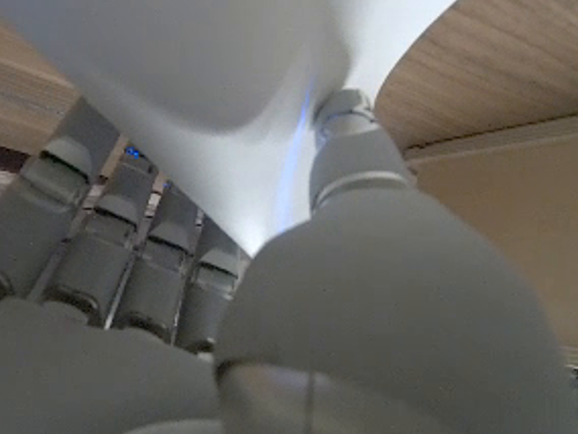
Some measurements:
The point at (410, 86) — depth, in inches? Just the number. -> 9.6
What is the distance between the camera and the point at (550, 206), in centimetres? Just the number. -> 24.8
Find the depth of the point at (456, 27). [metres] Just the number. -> 0.193
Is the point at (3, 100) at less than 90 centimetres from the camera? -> yes
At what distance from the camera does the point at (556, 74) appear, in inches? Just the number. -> 8.5
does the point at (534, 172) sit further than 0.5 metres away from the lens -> no
